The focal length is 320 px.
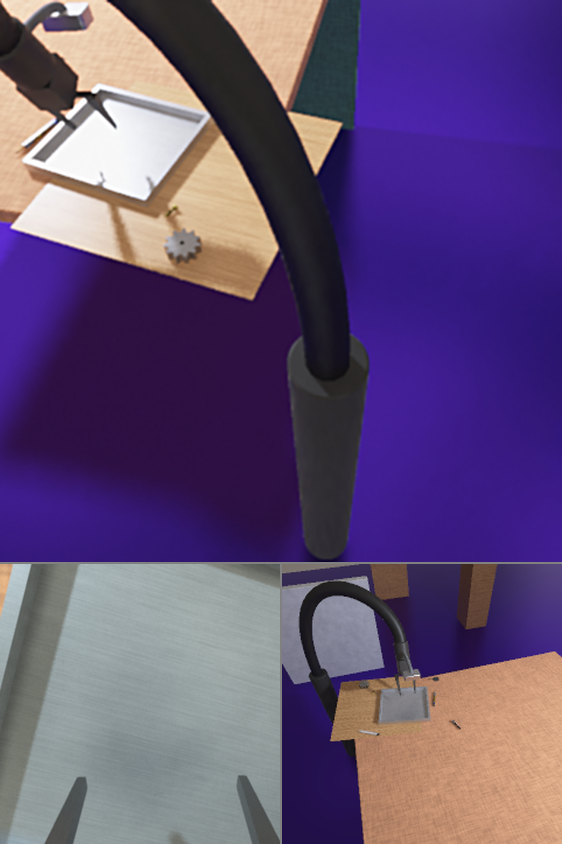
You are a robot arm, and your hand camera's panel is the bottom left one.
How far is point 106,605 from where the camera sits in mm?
166

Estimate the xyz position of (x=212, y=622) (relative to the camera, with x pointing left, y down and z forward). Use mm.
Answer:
(-38, -42, 167)

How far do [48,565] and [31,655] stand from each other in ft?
0.149

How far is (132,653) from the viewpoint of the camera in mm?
168

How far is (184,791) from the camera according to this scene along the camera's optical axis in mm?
175

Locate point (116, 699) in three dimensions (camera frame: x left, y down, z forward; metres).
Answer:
(0.012, -0.003, 0.170)

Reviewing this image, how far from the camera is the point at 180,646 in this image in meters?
0.168

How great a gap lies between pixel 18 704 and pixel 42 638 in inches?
1.43

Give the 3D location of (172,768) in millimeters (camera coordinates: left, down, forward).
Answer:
(-18, 35, 174)

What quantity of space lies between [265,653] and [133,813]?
4.40 inches

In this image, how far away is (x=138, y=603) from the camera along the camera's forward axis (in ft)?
0.544

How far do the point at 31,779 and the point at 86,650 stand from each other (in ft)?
0.240

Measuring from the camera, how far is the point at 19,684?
16.9cm

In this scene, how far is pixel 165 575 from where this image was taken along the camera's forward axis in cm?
16.4

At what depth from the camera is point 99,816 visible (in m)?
0.176

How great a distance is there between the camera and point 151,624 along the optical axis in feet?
0.547
